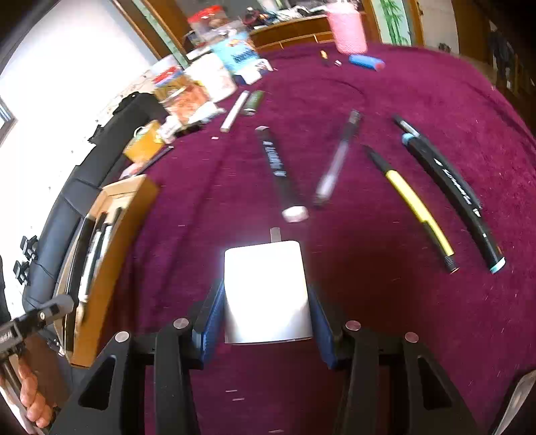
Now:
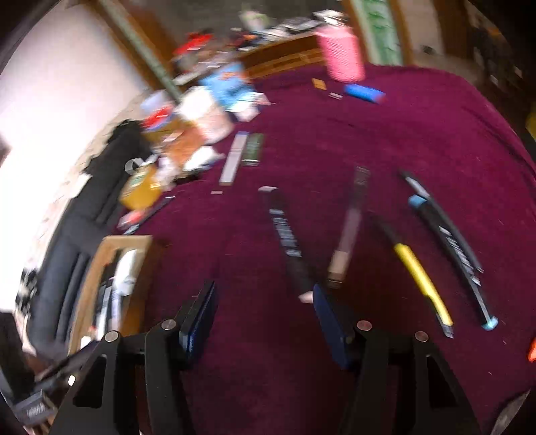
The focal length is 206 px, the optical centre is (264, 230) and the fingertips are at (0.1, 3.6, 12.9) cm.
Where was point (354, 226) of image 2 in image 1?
[342, 155]
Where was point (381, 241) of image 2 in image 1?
[371, 169]
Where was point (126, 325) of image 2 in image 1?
[110, 258]
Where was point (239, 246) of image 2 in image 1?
[229, 177]
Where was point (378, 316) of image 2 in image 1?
[367, 238]
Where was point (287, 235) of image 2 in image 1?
[274, 160]
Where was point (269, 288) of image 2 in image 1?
[253, 209]
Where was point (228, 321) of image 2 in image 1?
[209, 245]
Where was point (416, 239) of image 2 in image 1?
[409, 170]
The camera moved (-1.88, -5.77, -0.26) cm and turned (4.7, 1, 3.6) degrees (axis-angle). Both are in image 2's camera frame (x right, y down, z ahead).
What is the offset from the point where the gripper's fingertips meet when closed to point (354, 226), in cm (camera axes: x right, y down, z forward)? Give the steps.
Same point in image 1: (342, 155)
Lens distortion: too large to triangulate
Depth by eye ≈ 18.7 cm
Right of the camera ≈ 8.7 cm
Down from the camera ≈ -0.3 cm
Offset = (right, down, depth) - fingertips = (8.7, -0.3, 18.7) - (0.1, 3.6, 12.9) = (8.6, -3.9, 5.8) cm
Would the fingertips close on that exact spot? no
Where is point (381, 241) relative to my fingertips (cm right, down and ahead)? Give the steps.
Same point in image 1: (371, 169)
Lens distortion: too large to triangulate
Depth by eye ≈ 17.0 cm
Right of the camera ≈ 10.9 cm
Down from the camera ≈ 1.1 cm
Offset = (right, down, depth) - fingertips = (10.9, 1.1, 17.0) - (0.1, 3.6, 12.9) = (10.8, -2.5, 4.1) cm
Would the fingertips close on that exact spot? no
